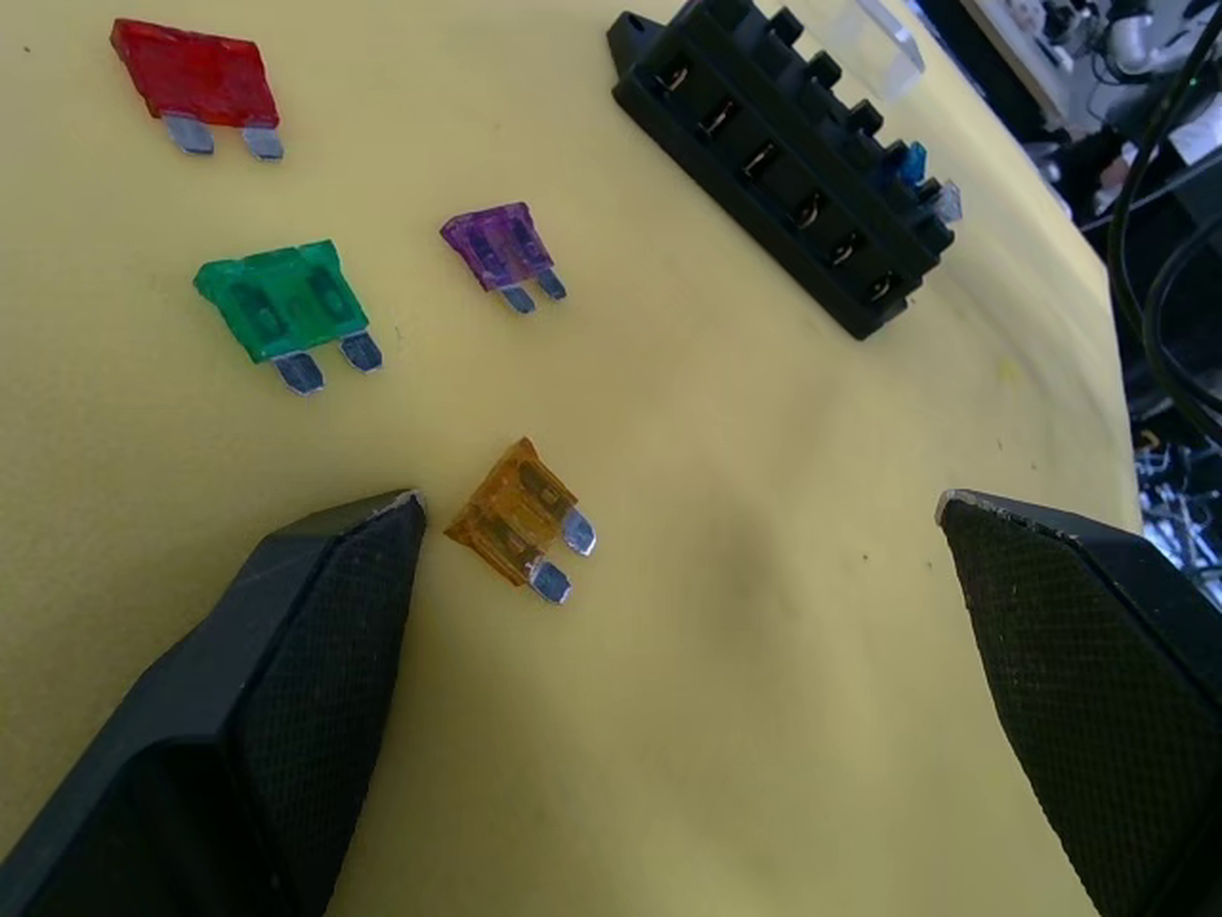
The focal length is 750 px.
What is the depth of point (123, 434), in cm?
8.2
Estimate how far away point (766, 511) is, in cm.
14.2
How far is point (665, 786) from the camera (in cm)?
10.0
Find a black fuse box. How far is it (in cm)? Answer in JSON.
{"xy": [781, 161], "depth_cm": 19.4}
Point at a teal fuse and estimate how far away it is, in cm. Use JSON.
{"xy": [915, 161], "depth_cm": 20.3}
